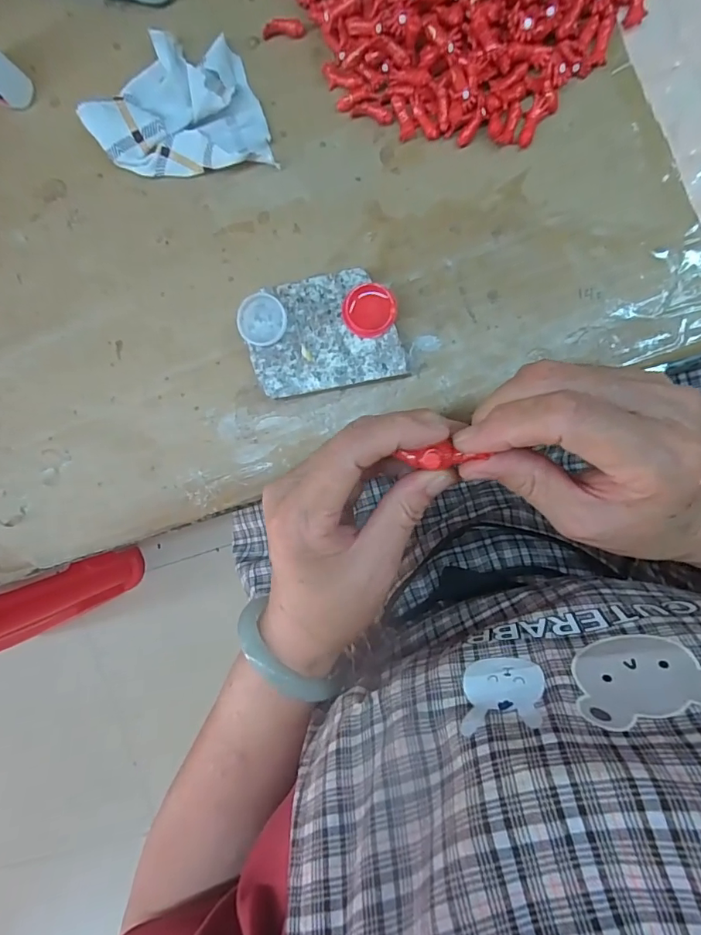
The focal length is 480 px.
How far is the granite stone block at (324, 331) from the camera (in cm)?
27.0
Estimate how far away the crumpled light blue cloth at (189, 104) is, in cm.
26.8
